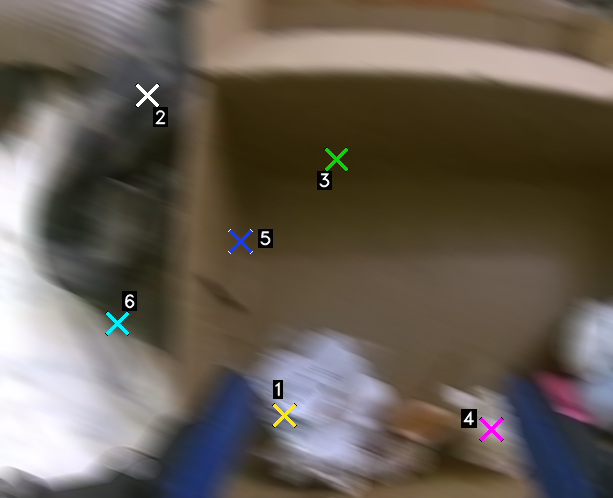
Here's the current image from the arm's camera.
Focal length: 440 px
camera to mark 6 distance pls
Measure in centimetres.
26.3 cm
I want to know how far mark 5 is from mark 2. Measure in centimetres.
13.1 cm
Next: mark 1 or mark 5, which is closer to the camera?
Mark 1
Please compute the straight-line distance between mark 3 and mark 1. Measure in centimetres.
14.3 cm
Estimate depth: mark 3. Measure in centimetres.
25.1 cm
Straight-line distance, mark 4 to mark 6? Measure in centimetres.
22.6 cm
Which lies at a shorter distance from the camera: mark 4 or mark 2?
Mark 4
